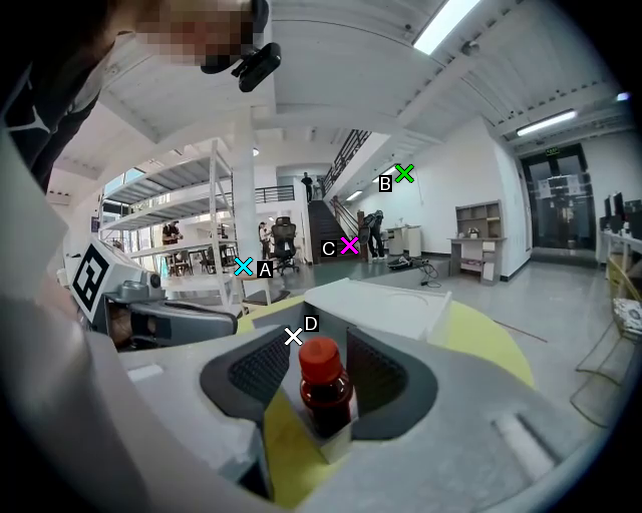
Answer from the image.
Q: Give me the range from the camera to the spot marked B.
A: 3.51 meters
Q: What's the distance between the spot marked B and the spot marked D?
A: 4.63 meters
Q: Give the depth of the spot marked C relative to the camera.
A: 4.37 meters
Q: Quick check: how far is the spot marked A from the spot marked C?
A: 3.23 meters
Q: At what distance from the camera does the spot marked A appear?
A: 1.72 meters
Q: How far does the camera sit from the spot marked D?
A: 0.28 meters
